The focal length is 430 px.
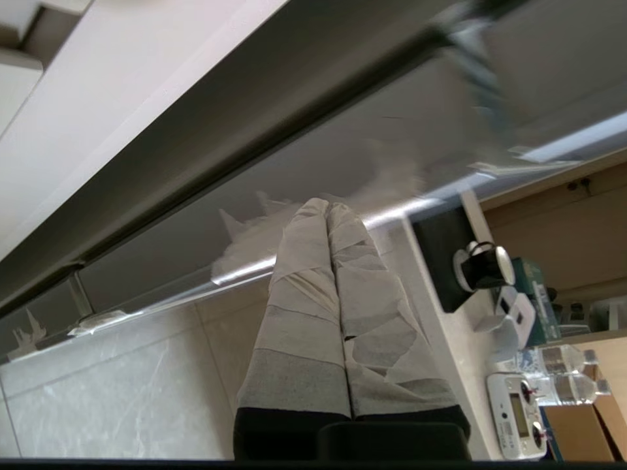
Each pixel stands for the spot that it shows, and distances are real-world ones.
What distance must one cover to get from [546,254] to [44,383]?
6.925ft

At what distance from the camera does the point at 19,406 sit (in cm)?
95.4

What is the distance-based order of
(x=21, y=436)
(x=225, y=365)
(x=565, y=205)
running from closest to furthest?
(x=21, y=436) → (x=225, y=365) → (x=565, y=205)

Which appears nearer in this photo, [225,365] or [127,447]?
[127,447]

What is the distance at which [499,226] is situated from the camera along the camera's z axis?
212.5cm

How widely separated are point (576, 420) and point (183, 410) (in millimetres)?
1050

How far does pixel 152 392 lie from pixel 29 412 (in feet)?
1.054

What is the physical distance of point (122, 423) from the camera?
1.118 meters

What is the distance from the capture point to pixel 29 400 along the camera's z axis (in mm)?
972

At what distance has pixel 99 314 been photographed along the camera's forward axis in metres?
0.426

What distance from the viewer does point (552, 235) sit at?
2.062 metres

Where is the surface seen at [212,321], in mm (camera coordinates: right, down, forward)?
(-356, 300, 1471)

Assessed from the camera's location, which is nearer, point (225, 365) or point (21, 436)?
point (21, 436)

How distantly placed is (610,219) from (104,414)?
2.083 m

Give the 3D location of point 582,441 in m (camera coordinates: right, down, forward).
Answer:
(0.645, 0.498, 1.065)

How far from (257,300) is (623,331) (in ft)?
4.782

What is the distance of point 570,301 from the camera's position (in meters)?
2.205

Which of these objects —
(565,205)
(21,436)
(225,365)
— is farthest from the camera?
(565,205)

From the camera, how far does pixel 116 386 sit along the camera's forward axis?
1145mm

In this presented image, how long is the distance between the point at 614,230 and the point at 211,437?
186.1 centimetres

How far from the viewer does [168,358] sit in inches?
50.90

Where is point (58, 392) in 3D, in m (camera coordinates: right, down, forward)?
(-0.639, 0.394, 1.026)
